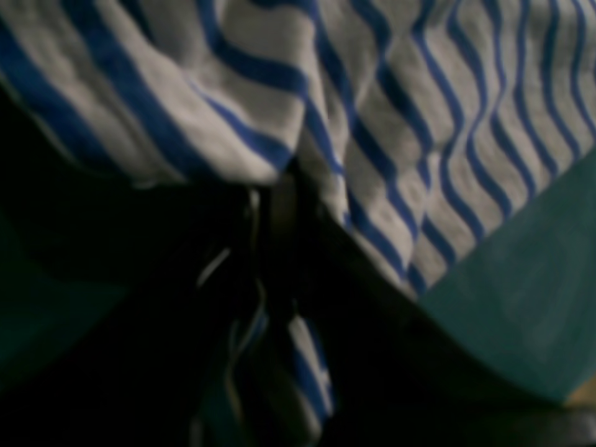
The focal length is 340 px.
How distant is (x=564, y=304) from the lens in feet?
0.60

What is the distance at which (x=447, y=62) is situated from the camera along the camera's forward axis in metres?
0.13

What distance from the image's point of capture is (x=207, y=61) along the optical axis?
98 mm

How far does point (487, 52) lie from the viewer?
0.452 feet

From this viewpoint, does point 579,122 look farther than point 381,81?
Yes

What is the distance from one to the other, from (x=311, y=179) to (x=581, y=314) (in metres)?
0.18

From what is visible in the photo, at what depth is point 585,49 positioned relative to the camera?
15.9cm

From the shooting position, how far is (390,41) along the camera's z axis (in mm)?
120

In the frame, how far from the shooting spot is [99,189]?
0.09 m

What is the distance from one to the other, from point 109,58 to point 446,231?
13.0 centimetres

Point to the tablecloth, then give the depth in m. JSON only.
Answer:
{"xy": [567, 279], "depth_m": 0.182}

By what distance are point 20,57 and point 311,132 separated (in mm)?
80

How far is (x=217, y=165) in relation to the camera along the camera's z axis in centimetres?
9.3

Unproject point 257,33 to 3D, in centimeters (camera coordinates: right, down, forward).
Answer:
(-1.2, -5.7, 10.1)

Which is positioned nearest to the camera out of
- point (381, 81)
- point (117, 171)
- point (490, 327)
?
point (117, 171)

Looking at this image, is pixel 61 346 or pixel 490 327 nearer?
pixel 61 346

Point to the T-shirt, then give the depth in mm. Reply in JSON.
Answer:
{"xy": [398, 125], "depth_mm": 124}

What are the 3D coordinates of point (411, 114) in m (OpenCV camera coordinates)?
(0.040, -0.039, 0.125)
